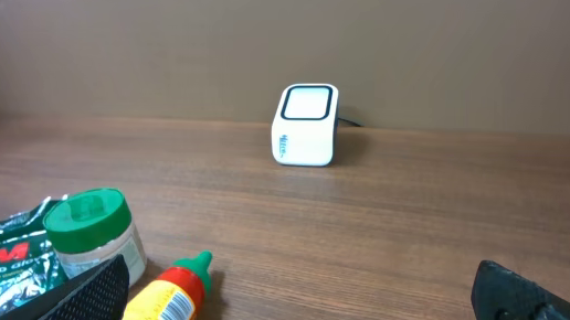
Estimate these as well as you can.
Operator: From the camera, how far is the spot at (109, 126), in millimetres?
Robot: About 745 mm.
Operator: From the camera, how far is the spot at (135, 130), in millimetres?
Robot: About 713 mm.
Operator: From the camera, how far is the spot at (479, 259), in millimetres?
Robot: About 335 mm.
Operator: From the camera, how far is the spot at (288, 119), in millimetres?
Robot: About 521 mm.
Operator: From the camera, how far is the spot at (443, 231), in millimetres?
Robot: About 374 mm.
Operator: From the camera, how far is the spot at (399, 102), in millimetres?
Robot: About 592 mm.
